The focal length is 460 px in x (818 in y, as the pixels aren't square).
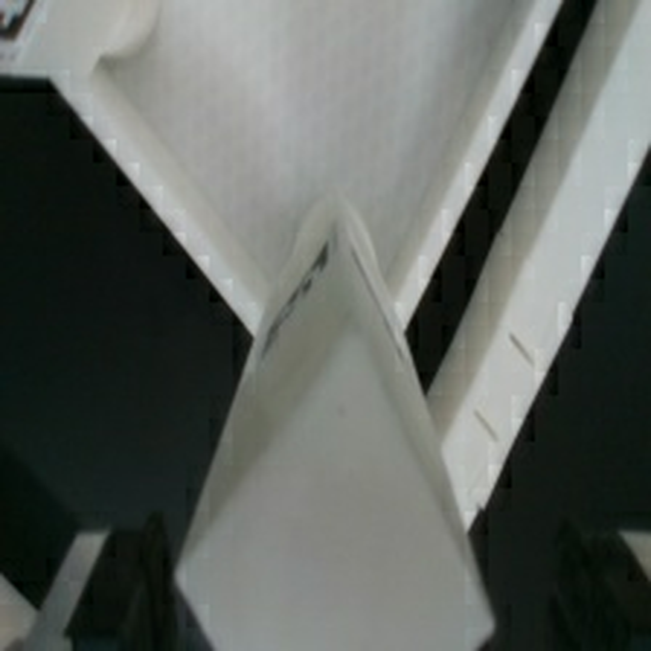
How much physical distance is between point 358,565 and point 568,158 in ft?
0.43

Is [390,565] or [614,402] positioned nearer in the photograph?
[390,565]

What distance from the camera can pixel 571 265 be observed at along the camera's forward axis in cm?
16.0

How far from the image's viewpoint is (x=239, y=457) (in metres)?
0.07

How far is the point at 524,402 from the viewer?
167 mm

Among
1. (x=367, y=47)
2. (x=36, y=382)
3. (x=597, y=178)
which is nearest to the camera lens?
(x=597, y=178)

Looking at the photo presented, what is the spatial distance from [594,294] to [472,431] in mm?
68

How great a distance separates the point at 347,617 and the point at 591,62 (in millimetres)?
155

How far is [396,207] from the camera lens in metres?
0.18

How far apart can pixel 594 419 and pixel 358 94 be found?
0.13 meters

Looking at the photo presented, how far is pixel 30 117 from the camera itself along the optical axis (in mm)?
182

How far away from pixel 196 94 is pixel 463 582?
0.15 m

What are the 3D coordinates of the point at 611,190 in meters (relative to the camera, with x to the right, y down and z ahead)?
(0.095, -0.025, 0.156)

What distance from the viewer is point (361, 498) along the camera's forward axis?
0.06 metres

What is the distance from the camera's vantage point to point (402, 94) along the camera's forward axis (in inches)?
7.03

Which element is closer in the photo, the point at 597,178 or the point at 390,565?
the point at 390,565

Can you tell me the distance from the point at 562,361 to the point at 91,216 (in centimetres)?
19.9

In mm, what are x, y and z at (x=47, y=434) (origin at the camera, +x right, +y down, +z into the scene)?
(-124, 28, 202)

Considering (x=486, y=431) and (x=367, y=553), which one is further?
(x=486, y=431)

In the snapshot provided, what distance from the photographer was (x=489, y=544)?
8.23 inches

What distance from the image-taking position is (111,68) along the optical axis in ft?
0.58

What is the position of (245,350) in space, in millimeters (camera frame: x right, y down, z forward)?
(-36, 7, 196)

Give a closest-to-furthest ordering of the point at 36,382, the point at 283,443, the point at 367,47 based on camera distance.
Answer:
the point at 283,443 → the point at 367,47 → the point at 36,382
